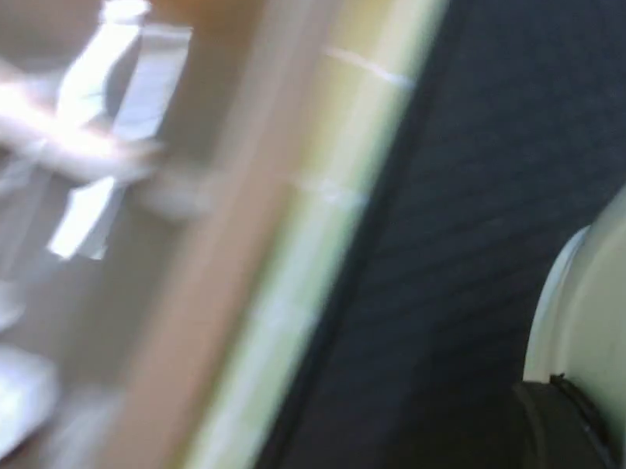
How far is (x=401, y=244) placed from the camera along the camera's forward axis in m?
0.25

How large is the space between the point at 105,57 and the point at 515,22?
0.15 m

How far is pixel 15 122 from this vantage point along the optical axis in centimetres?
23.2

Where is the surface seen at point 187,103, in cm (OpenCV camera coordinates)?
(-4.3, -4.5, 24.3)

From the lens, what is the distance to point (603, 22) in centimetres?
26.6

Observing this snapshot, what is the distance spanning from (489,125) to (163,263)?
12.6 centimetres

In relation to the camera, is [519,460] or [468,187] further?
[468,187]

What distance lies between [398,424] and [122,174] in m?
0.13

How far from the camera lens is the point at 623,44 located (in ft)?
0.88

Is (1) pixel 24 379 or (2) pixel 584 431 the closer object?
(2) pixel 584 431

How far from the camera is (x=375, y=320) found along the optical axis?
0.791ft

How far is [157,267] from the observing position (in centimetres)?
23.5

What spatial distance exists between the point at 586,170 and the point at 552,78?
36 mm

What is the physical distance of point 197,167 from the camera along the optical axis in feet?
0.79

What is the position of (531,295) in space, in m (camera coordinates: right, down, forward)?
(0.079, 0.022, 0.253)

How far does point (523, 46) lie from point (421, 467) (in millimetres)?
156

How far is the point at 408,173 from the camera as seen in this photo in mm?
248

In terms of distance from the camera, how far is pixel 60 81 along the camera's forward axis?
23.7cm

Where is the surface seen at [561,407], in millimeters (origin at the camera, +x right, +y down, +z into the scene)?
(37, 26, 104)

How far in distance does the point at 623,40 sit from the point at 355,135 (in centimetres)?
11.1
